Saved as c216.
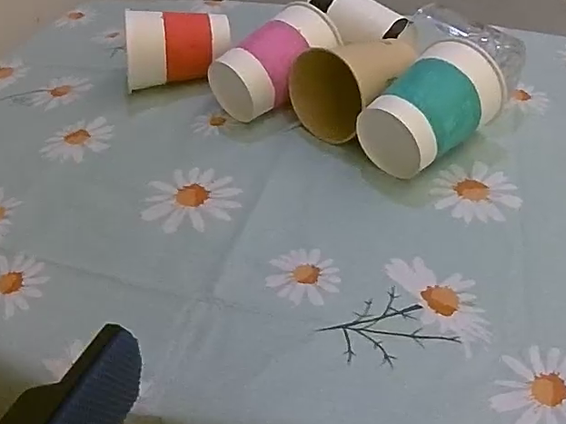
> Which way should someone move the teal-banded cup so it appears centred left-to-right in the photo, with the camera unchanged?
Left
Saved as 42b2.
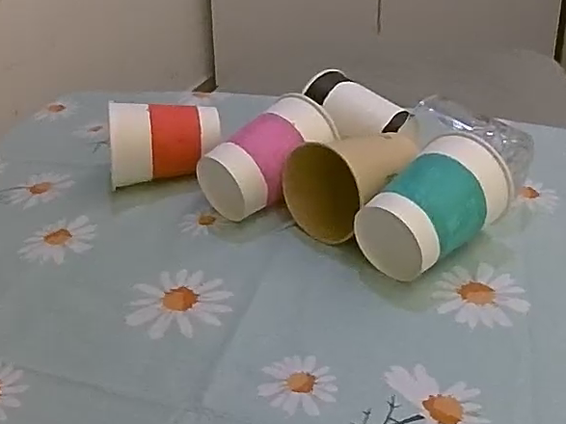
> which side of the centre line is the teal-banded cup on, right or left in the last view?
Right
